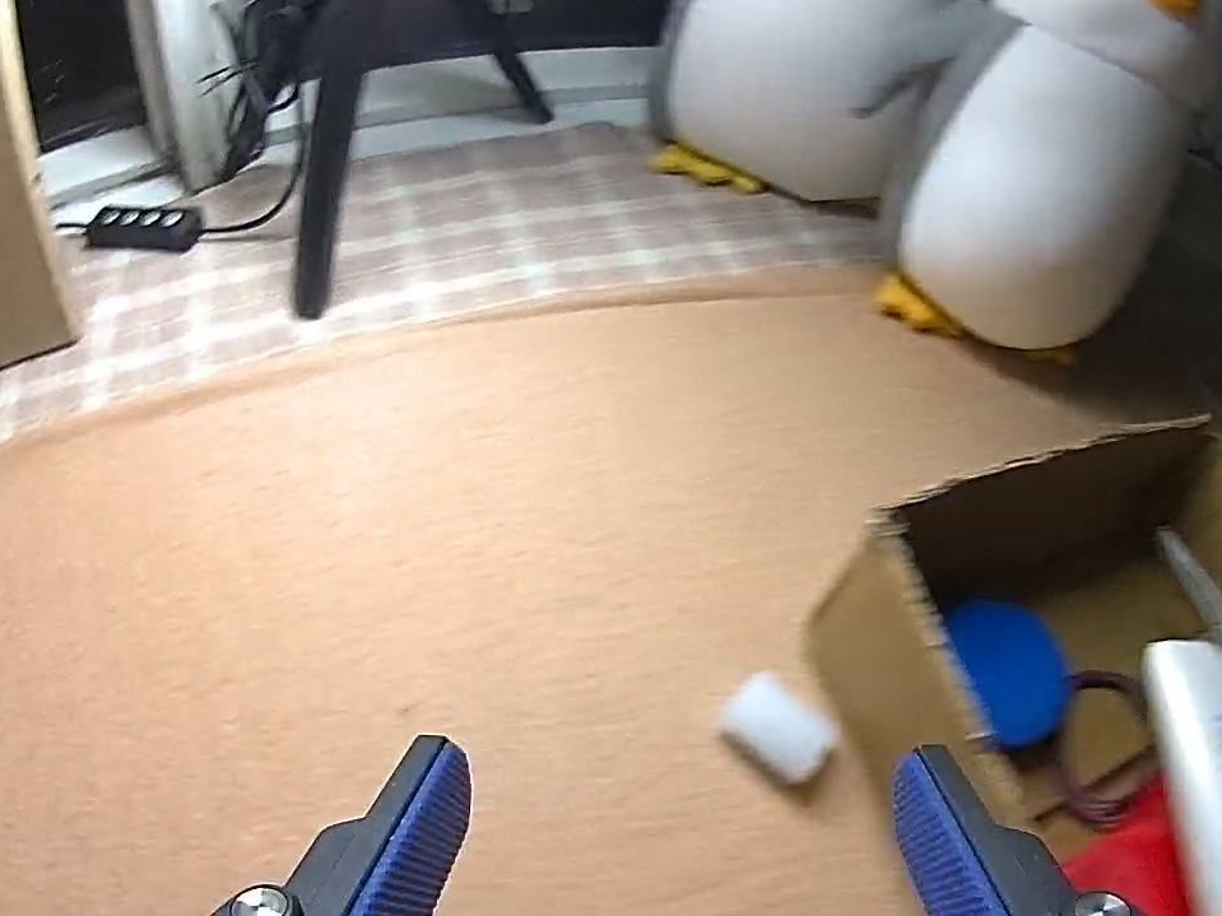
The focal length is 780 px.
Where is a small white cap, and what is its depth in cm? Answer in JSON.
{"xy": [777, 728], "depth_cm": 21.8}
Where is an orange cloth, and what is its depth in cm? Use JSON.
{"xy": [297, 591], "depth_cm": 22.3}
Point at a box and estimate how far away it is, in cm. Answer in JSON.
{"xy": [870, 623], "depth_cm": 20.7}
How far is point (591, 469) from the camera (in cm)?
26.7
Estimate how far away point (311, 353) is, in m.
0.274
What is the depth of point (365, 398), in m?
0.267
